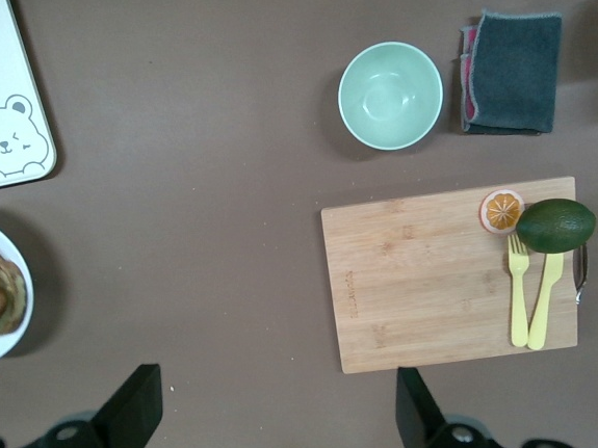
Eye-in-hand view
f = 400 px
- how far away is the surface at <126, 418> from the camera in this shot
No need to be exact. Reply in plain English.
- Seen from the camera, the surface at <126, 418> lies at a depth of 0.12 meters.
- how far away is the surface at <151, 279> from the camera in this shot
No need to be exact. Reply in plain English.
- Seen from the camera, the surface at <151, 279> lies at a depth of 0.57 meters.
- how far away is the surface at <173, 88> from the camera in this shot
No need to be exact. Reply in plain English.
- Seen from the camera, the surface at <173, 88> lies at a depth of 0.53 meters.
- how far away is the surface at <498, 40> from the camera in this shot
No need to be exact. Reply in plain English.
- Seen from the camera, the surface at <498, 40> lies at a depth of 0.48 meters.
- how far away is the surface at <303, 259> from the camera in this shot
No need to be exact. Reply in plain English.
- Seen from the camera, the surface at <303, 259> lies at a depth of 0.56 meters.
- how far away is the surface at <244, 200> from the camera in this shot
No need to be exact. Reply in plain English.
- Seen from the camera, the surface at <244, 200> lies at a depth of 0.55 meters.
